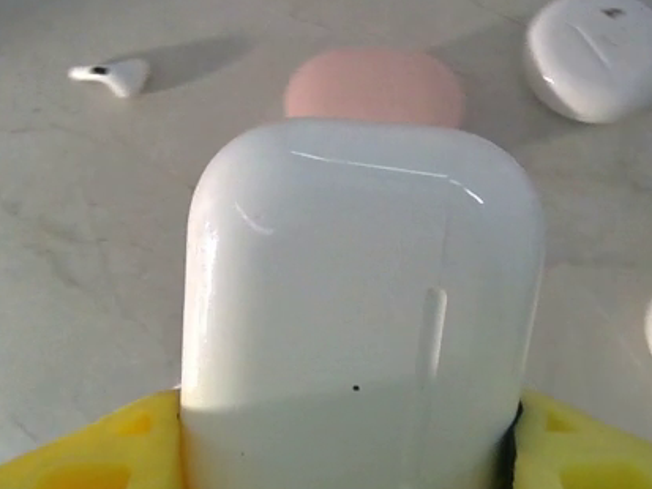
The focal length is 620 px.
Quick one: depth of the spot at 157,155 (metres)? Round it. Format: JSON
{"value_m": 0.23}
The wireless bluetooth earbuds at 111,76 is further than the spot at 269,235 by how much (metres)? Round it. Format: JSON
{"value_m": 0.16}
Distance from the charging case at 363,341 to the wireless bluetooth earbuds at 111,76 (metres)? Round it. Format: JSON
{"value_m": 0.20}
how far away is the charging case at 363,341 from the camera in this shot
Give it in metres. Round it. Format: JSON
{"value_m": 0.07}
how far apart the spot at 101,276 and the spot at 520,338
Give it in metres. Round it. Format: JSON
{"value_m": 0.18}
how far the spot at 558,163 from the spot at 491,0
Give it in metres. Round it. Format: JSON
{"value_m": 0.07}
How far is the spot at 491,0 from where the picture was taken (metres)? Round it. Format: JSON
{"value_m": 0.24}
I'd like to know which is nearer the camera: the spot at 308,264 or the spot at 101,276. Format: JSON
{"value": "spot at 308,264"}
